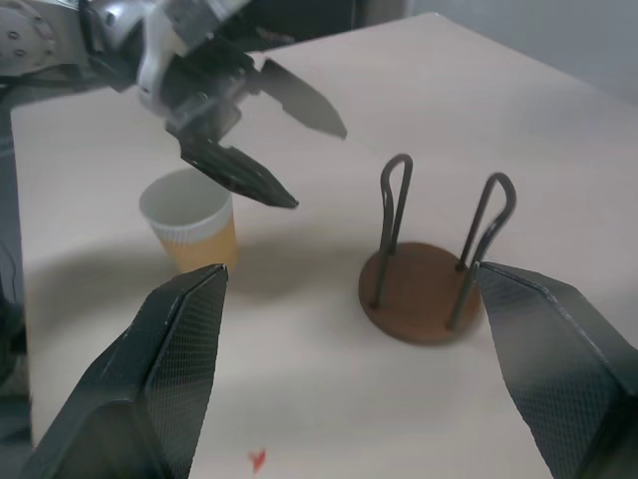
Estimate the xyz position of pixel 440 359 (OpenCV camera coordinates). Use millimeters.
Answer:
(97, 91, 302)

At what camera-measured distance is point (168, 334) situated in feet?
0.222

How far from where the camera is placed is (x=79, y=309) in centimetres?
34.5

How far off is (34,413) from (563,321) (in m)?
0.357

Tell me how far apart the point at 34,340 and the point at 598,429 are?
0.390 meters

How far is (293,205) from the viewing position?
23.7cm

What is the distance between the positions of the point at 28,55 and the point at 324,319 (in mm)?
268

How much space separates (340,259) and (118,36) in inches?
9.46

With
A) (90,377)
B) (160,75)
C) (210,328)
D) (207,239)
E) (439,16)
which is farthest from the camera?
(439,16)

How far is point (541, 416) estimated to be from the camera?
7.4cm

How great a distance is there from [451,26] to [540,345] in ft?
2.856

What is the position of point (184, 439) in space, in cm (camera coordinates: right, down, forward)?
(-2.4, 3.6, 7.1)

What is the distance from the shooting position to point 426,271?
35.3 cm

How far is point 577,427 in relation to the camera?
0.215 ft

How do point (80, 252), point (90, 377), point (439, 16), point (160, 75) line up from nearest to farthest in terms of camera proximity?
point (90, 377) < point (160, 75) < point (80, 252) < point (439, 16)

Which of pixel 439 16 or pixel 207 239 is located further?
pixel 439 16

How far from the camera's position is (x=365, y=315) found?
330 millimetres

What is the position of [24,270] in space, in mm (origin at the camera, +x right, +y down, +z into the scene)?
(-278, 28, 373)

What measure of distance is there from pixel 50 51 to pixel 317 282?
0.823 feet

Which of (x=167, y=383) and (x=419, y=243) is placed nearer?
(x=167, y=383)

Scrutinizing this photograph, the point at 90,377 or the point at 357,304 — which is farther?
the point at 357,304

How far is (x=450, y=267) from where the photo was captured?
13.99 inches

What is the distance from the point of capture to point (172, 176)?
320 mm
